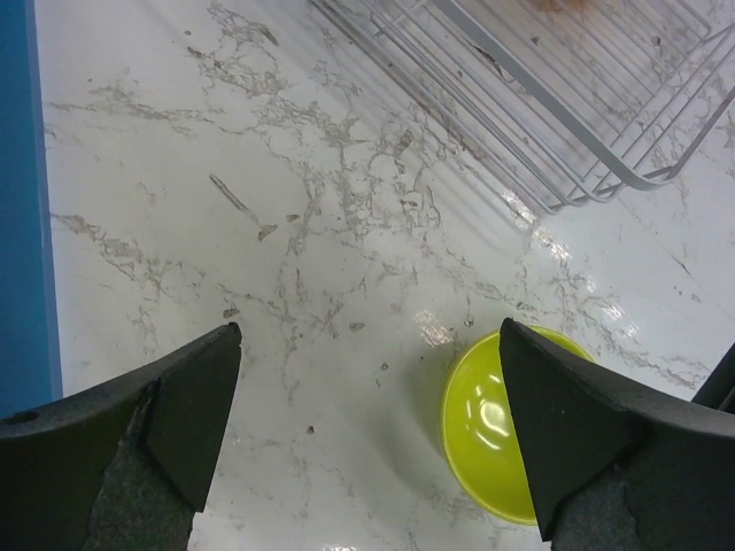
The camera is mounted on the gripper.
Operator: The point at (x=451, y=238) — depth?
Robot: 34.0 centimeters
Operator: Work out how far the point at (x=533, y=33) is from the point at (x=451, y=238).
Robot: 21.5 centimeters
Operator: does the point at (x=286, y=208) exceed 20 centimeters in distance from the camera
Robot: Yep
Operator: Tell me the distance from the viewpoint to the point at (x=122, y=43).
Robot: 33.1 centimeters
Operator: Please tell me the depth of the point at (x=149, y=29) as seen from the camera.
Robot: 33.7 centimeters
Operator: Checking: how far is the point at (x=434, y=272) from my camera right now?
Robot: 33.2 centimeters
